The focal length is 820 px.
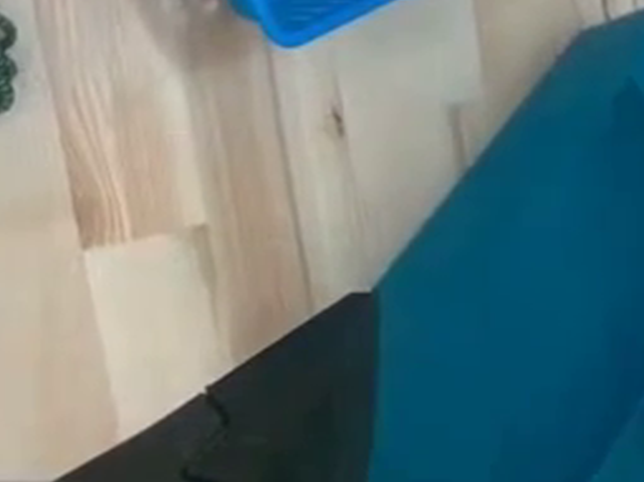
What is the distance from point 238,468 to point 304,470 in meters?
0.011

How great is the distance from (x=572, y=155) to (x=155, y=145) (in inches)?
5.95

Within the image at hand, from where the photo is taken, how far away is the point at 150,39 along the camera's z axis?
0.976 feet

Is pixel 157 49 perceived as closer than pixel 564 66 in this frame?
Yes

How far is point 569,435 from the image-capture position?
15.83 inches

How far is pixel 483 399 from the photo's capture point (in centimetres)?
37.8

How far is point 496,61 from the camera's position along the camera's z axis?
1.179 feet

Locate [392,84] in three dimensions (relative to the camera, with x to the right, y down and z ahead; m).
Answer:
(0.030, -0.065, 0.339)

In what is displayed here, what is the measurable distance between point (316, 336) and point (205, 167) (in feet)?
0.741

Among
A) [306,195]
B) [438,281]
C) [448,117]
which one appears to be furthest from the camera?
[448,117]

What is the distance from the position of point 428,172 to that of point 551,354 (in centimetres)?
11.5

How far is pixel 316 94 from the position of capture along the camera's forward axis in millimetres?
326

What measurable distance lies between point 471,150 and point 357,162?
56mm

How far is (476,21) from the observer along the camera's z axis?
1.156 ft

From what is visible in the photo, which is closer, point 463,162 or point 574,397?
point 463,162

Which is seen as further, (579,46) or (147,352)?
(579,46)

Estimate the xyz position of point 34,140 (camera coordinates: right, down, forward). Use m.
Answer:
(-0.093, -0.034, 0.286)

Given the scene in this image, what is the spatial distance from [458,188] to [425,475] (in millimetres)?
128

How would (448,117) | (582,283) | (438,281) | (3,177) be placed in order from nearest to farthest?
(3,177), (438,281), (448,117), (582,283)

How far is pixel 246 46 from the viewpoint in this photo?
1.023ft

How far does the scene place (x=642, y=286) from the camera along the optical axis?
1.356 ft

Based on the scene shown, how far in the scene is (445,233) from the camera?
32.9 centimetres

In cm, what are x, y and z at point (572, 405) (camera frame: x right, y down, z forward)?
(12.5, 8.2, 40.1)
